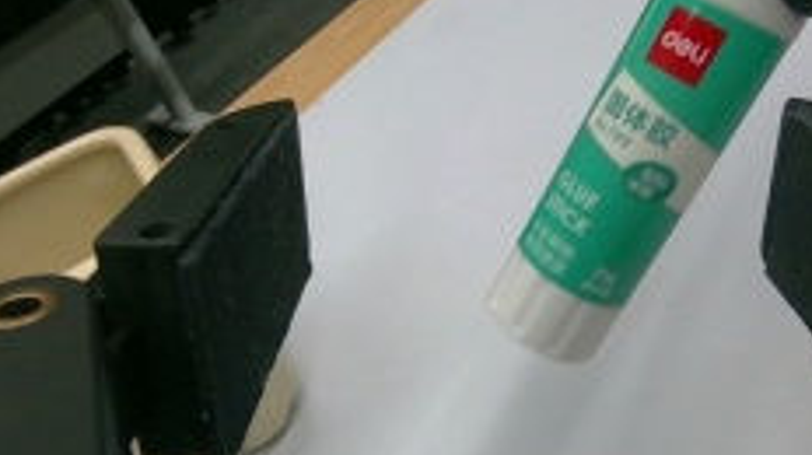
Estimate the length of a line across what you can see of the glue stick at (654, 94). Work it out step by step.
Real span ≈ 2.3 cm
Edges: (610, 72), (732, 134)
Span in the image = √((732 - 610)² + (134 - 72)²) = 137 px
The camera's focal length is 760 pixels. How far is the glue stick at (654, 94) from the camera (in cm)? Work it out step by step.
Distance = focal length · real span / span in the image = 760 · 2.3 / 137 = 12.8 cm
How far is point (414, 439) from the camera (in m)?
0.270
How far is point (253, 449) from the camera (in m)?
0.279
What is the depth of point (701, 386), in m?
0.255
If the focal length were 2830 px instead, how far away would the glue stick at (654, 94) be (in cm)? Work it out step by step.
Distance = focal length · real span / span in the image = 2830 · 2.3 / 137 = 47.5 cm
